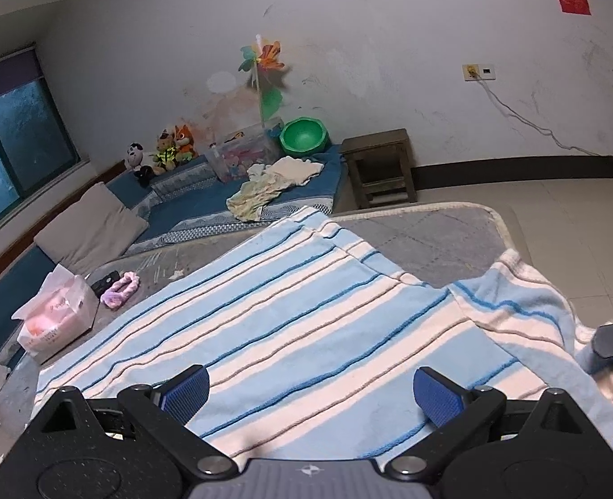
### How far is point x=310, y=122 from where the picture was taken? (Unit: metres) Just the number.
1.76

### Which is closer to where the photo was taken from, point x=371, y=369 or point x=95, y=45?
point x=371, y=369

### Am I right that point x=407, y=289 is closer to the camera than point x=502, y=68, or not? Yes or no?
yes

